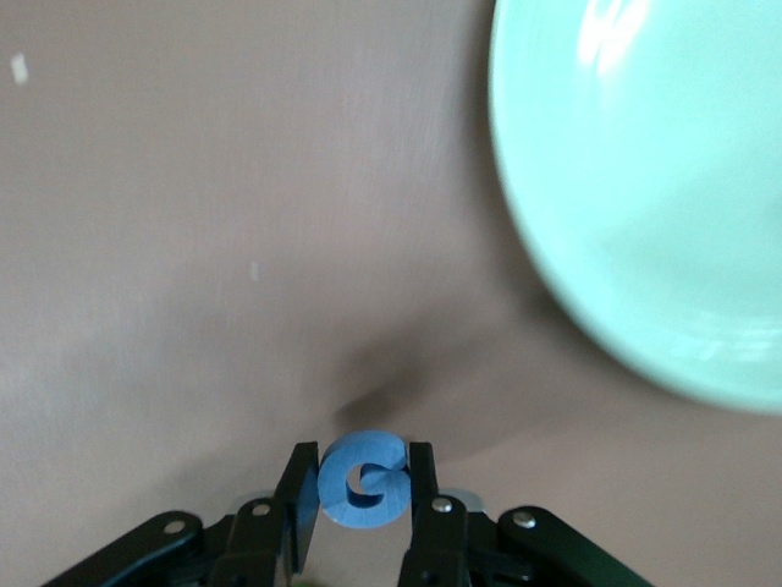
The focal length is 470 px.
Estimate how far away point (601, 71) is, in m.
0.149
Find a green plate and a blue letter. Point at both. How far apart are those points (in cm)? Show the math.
Green plate: at (611, 37), depth ≈ 14.8 cm
Blue letter: at (363, 481), depth ≈ 14.3 cm
Difference across the image ≈ 15.8 cm
Depth difference = 14.8 - 14.3 = 0.5 cm
Total distance = √(difference across the image² + depth difference²) = √(15.8² + 0.5²) = 15.8 cm
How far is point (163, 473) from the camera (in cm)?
17.4
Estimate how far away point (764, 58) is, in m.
0.149
